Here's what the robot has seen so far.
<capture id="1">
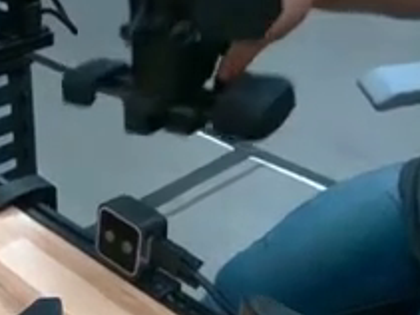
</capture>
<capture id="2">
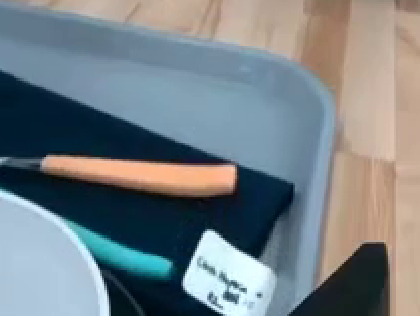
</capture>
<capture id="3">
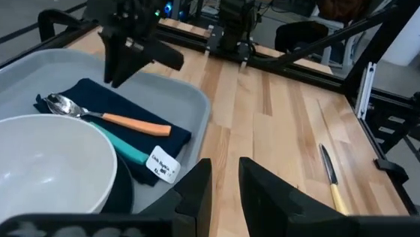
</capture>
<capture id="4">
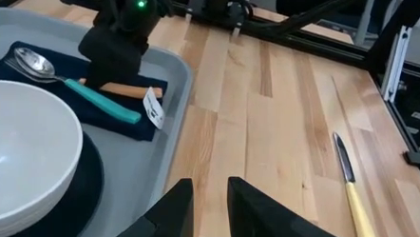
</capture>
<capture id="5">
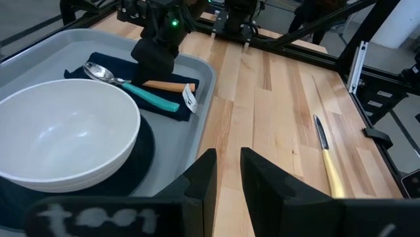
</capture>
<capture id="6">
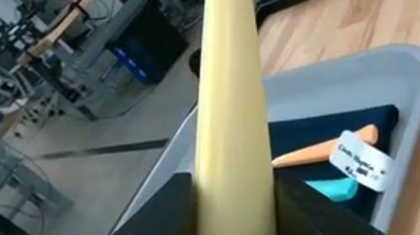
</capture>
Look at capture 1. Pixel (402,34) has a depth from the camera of 368 cm.
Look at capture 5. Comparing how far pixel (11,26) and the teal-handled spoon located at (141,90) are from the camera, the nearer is the teal-handled spoon located at (141,90).
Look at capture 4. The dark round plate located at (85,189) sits 27 cm from the camera.
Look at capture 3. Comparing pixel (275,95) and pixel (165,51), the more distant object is pixel (275,95).
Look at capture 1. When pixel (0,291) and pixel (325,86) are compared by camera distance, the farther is pixel (325,86).
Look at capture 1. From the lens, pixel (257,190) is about 222 cm away.
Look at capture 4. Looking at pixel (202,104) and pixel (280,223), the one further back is pixel (202,104).
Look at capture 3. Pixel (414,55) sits 369 cm from the camera.
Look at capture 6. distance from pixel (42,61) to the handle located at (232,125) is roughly 414 cm
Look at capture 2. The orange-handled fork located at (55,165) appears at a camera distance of 41 cm.
